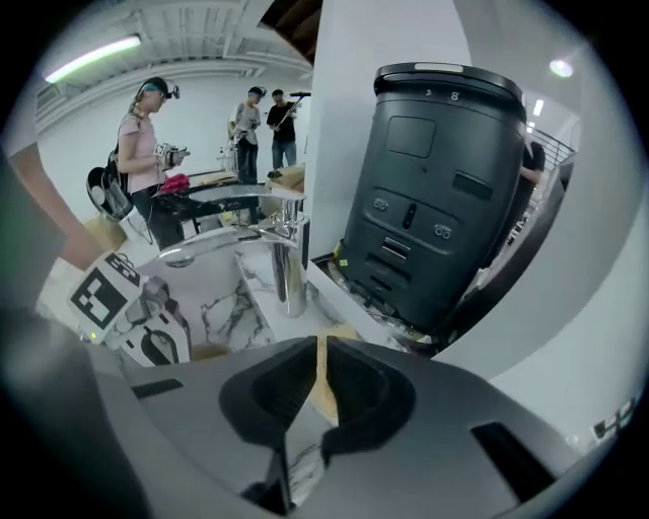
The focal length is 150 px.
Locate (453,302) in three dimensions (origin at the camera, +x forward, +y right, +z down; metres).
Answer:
(0.444, 0.481, 0.148)

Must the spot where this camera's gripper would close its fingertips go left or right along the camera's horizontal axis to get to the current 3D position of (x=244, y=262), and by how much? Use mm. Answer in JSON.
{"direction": "left", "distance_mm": 155}

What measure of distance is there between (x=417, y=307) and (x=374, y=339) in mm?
478

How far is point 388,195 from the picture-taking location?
0.47 meters

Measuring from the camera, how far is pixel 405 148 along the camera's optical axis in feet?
1.21

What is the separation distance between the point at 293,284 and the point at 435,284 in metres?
0.50

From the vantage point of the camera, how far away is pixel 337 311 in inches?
7.95

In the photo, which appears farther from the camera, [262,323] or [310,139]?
[310,139]

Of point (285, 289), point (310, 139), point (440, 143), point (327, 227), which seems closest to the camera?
point (285, 289)

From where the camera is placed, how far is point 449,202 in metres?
0.34

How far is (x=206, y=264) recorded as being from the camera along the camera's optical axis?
0.30 metres

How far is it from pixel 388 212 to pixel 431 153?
229mm

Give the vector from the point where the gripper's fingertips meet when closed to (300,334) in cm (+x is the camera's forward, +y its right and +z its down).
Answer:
(9.3, -2.1, 4.7)

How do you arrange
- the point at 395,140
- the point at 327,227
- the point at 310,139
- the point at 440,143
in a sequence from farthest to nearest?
the point at 327,227 → the point at 310,139 → the point at 395,140 → the point at 440,143

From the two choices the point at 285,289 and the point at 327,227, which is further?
the point at 327,227

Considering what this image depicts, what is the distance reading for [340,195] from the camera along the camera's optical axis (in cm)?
74.9

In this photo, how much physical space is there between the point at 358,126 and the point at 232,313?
2.867 ft

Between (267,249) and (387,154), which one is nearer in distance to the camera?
(267,249)

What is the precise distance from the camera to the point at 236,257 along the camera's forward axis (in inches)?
12.42

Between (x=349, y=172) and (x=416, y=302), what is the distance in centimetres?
66.2

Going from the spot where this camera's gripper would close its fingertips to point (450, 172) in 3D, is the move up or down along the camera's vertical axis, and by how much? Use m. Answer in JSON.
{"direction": "up", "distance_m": 0.296}

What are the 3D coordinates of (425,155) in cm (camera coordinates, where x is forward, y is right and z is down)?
(33.8, 30.0, -30.6)

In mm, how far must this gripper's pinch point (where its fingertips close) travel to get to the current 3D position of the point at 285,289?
96

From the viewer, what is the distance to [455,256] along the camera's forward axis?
1.235ft

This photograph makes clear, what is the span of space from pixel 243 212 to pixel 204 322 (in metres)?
1.04

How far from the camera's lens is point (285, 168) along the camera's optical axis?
3.366 ft

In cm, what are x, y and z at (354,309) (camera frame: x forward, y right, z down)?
(20.6, 4.7, 6.7)
